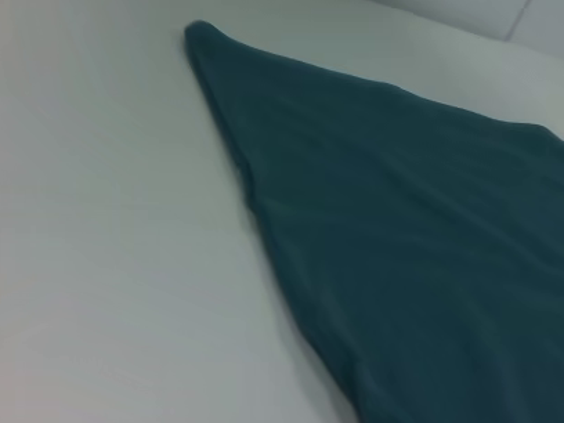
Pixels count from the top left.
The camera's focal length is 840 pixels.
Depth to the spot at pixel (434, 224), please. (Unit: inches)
19.6 in

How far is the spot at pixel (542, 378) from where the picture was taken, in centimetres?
39.8 cm

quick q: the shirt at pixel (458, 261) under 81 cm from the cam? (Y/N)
Y

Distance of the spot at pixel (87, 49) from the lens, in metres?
0.529 m

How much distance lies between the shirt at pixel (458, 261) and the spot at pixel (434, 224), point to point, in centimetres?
3.7 cm

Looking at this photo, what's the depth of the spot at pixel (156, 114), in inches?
19.1 in

